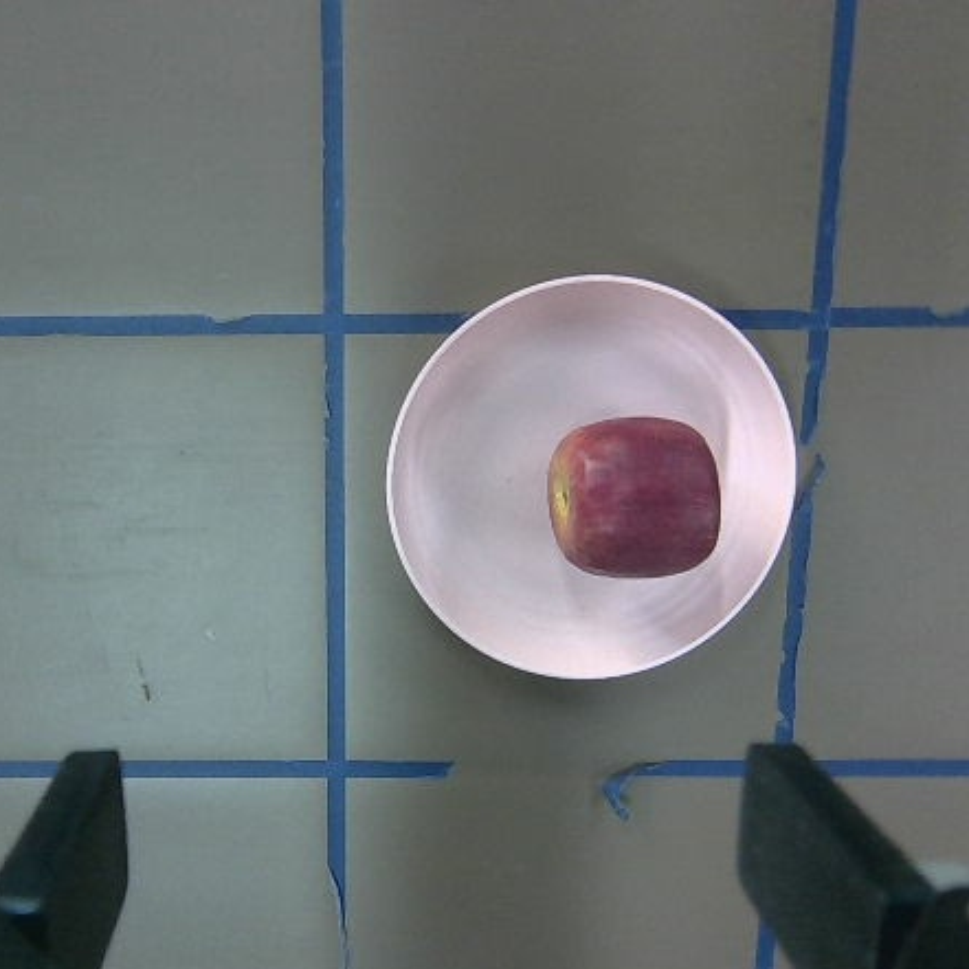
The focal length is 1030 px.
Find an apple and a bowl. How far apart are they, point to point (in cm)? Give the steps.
Apple: at (633, 482), depth ≈ 44.6 cm
Bowl: at (581, 350), depth ≈ 50.2 cm
Difference across the image ≈ 6.7 cm
Depth difference = 50.2 − 44.6 = 5.6 cm
Distance = √(difference across the image² + depth difference²) = √(6.7² + 5.6²) = 8.7 cm
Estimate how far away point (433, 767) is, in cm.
55.2
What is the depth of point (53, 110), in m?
0.489
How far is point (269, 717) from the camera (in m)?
0.548
